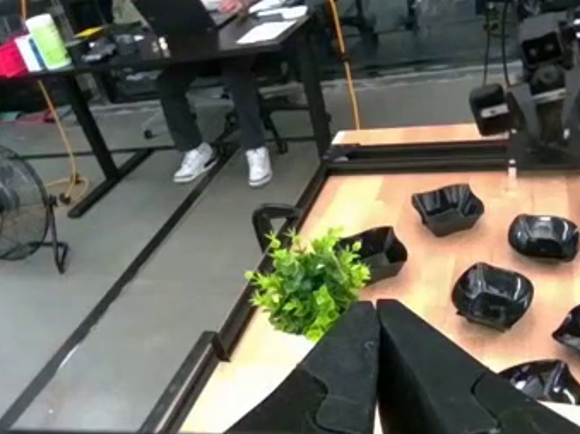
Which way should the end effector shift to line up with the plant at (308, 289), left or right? Left, I think.
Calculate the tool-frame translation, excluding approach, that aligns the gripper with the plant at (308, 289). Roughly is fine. Shift 3 centimeters to the left and 19 centimeters down.
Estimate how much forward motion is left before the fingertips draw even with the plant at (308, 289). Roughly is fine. About 40 centimeters along the axis.
